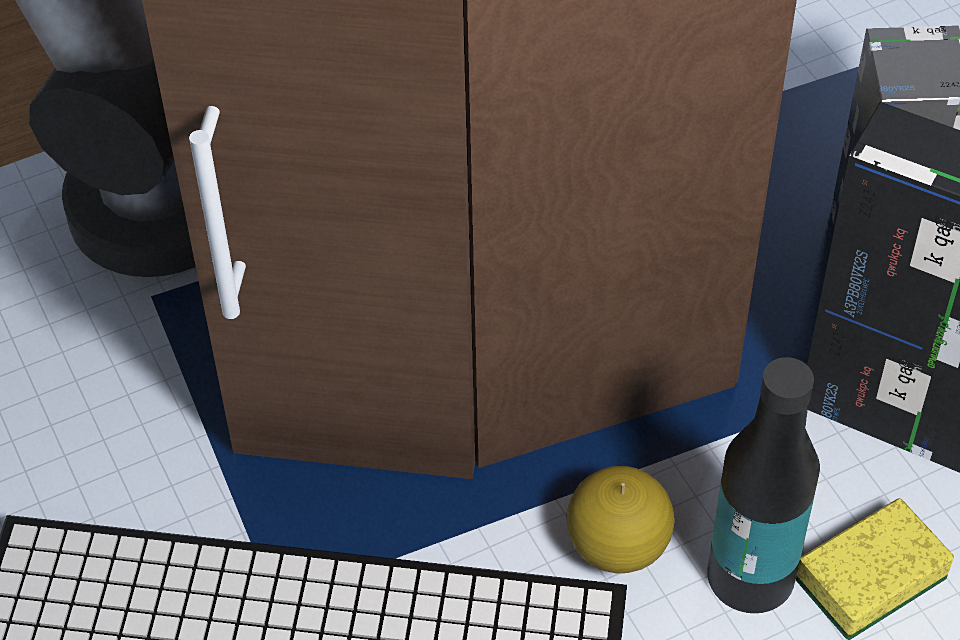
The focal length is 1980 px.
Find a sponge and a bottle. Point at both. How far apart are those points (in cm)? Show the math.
Sponge: pixel (874, 568), depth ~ 132.2 cm
Bottle: pixel (766, 495), depth ~ 122.4 cm
Difference across the image ~ 10.4 cm
Depth difference = 132.2 - 122.4 = 9.8 cm
Distance = sqrt(difference across the image**2 + depth difference**2) = sqrt(10.4**2 + 9.8**2) = 14.3 cm
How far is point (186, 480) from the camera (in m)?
1.408
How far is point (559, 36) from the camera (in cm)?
109.8
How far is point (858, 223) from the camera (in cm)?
126.4
